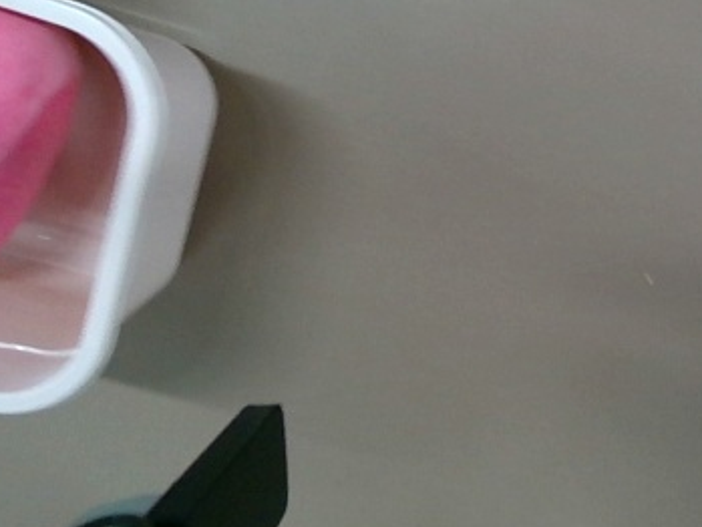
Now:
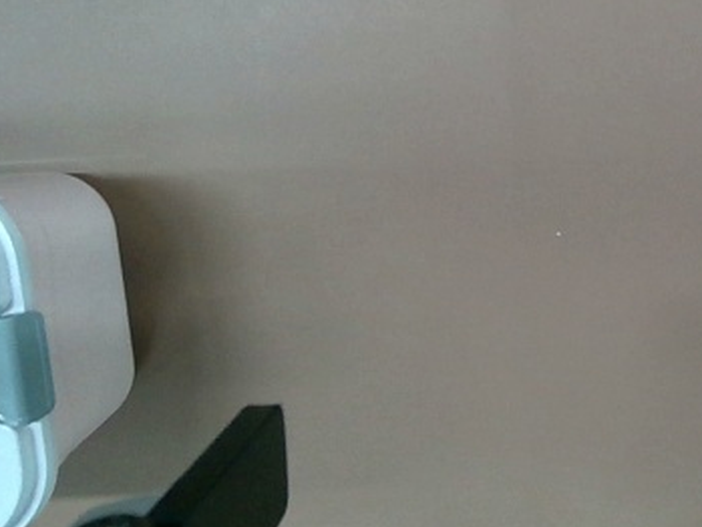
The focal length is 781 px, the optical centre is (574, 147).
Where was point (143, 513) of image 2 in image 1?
on the gripper
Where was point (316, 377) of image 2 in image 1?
[357, 334]
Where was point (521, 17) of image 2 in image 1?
[697, 61]
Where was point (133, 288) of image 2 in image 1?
[202, 182]
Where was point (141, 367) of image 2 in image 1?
[179, 263]
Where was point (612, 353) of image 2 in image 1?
[655, 407]
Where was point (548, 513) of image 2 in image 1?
out of view
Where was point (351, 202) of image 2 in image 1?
[460, 176]
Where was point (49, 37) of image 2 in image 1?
out of view
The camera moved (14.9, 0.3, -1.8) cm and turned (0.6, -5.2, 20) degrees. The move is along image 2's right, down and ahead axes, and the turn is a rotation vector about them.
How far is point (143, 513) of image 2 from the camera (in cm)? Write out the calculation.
Same point in image 1: it moves with the camera, so can't triangulate
Estimated depth ≈ 11.5 cm
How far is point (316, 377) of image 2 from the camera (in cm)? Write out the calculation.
Same point in image 1: (357, 334)
Lens distortion: small
With the camera's turn undone = (357, 334) rotated by (-0.6, 5.2, -20) degrees = (506, 389)
Disparity in x = 506 - 316 = 190 px
Pixels from centre = 506 - 574 = -68 px
Depth = (focal length · move right - pixels from centre · move ahead) / disparity = (781 · 14.9 - (-68) · (-1.8)) / 190 = (11636.9 - 122.4) / 190 = 11514.5 / 190 = 60.6 cm
